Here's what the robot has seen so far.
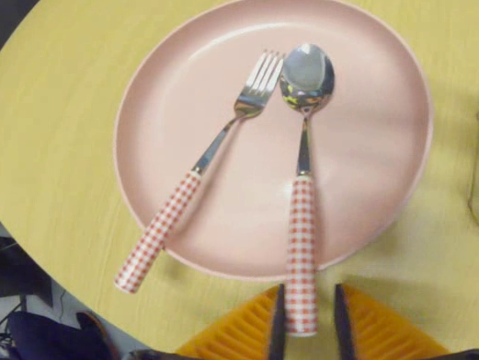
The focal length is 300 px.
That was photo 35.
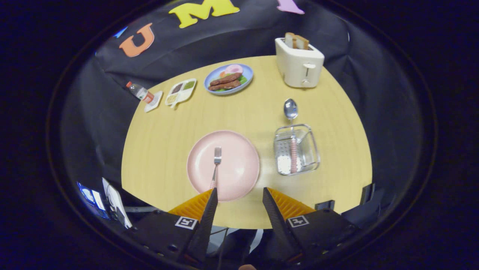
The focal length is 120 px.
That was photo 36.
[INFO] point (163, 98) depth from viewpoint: 51.4 centimeters
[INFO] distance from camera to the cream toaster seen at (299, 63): 25.5 centimeters
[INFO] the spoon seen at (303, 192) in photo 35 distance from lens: 15.0 centimeters
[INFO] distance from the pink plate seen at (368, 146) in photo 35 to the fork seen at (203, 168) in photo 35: 9.5 centimeters
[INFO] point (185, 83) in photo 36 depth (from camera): 48.4 centimeters
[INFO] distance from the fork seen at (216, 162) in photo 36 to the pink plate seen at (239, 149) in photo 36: 7.1 centimeters
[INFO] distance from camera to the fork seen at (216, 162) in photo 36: 30.7 centimeters
